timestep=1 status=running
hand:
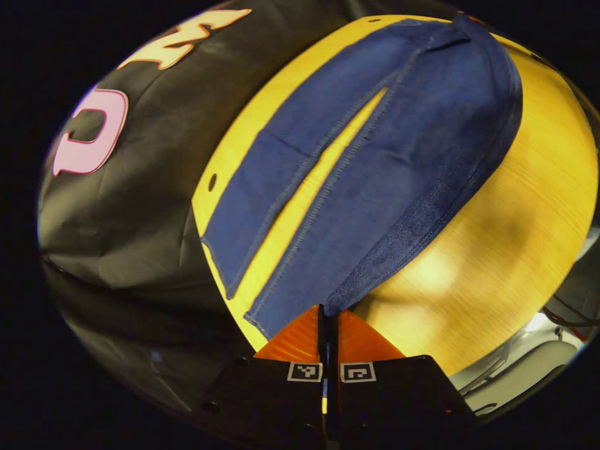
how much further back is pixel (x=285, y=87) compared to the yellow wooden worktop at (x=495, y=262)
The gap is 288 mm.
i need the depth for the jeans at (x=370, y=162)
180 mm, roughly.
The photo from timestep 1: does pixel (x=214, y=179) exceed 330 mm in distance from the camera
yes
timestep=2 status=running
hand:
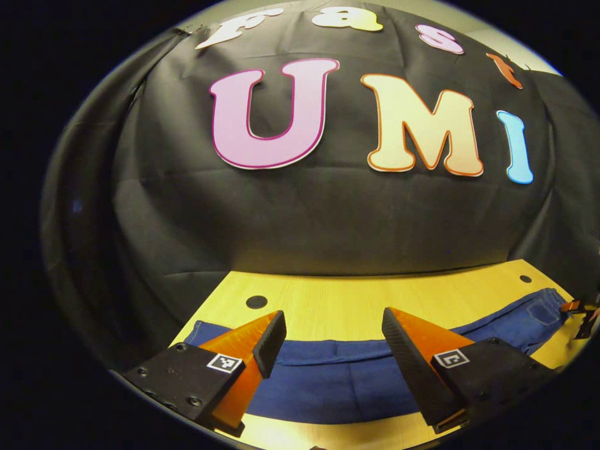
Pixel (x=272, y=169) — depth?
Around 435 mm.
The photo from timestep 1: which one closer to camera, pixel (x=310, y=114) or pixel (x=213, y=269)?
Pixel (x=310, y=114) is nearer the lens.
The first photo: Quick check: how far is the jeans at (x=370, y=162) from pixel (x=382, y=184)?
31 mm or so.
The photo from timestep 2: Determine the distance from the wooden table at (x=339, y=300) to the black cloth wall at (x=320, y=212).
They're about 247 mm apart.
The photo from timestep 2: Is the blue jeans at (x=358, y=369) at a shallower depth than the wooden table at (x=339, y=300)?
yes
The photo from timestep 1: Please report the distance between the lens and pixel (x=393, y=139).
Roughly 165 mm.
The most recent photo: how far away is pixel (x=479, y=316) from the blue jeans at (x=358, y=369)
About 326 mm, straight-line.
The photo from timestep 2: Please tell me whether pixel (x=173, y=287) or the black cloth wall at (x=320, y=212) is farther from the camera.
Probably pixel (x=173, y=287).
